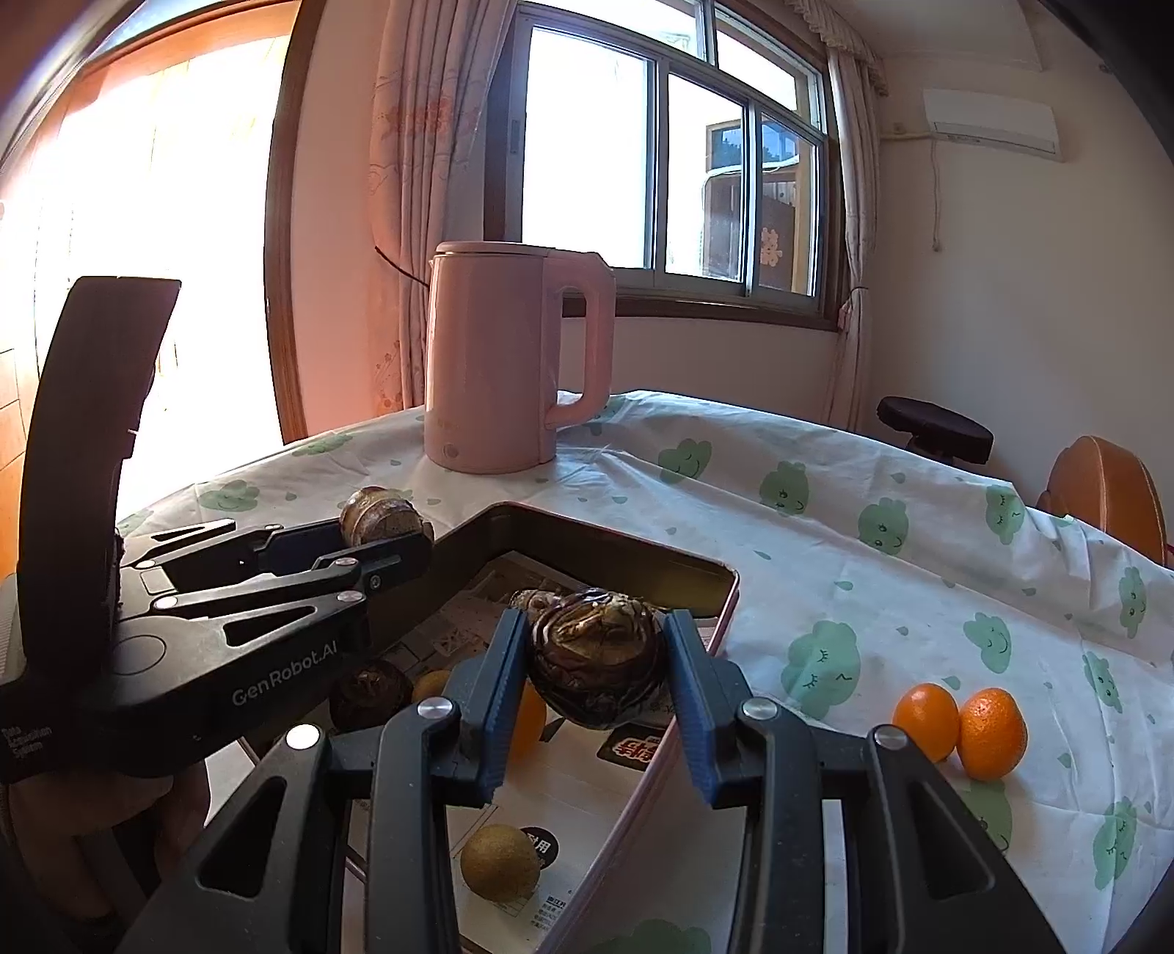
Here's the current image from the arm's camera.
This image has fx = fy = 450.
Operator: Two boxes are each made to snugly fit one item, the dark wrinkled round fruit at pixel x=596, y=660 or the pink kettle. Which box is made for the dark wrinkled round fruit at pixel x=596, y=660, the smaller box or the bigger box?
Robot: the smaller box
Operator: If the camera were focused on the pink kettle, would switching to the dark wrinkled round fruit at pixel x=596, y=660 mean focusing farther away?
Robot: no
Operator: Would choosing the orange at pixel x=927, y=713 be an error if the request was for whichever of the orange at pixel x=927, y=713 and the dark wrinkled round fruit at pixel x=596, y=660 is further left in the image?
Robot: yes
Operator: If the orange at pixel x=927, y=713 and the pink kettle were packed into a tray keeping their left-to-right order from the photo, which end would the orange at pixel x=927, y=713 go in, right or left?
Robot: right
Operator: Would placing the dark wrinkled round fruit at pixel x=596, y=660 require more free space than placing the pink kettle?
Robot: no
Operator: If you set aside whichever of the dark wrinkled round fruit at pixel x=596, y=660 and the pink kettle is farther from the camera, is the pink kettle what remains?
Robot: no
